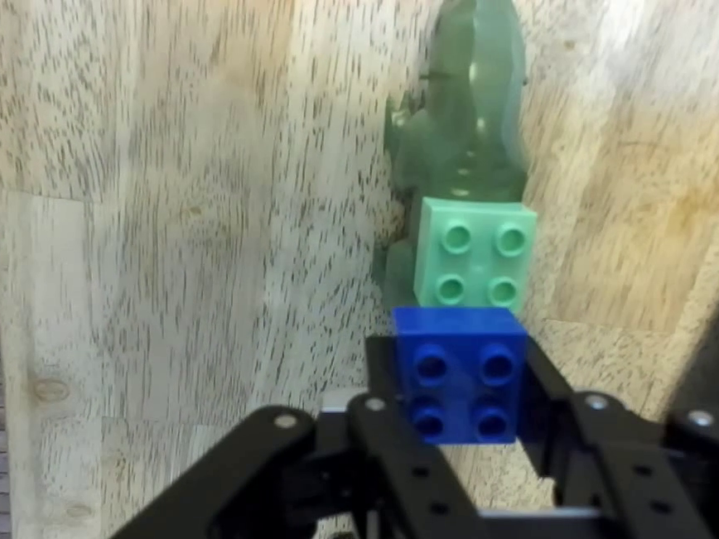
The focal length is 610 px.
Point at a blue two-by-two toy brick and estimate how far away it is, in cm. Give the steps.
Position in the image: (462, 380)
Edges: (460, 307), (462, 444)
Span in the image = √((462 − 460)² + (444 − 307)²) = 137 px
Actual span ≈ 3.7 cm
Distance = focal length × actual span ÷ span in the image = 610 × 3.7 ÷ 137 = 16.5 cm
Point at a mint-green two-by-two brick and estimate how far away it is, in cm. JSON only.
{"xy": [475, 253], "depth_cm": 18.2}
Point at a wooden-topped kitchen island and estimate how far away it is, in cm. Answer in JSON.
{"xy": [180, 247], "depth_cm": 24.6}
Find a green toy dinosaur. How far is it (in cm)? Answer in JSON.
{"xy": [475, 123], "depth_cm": 18.7}
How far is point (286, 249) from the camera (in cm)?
25.1
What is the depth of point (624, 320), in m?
0.280
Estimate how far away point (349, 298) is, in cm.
26.3
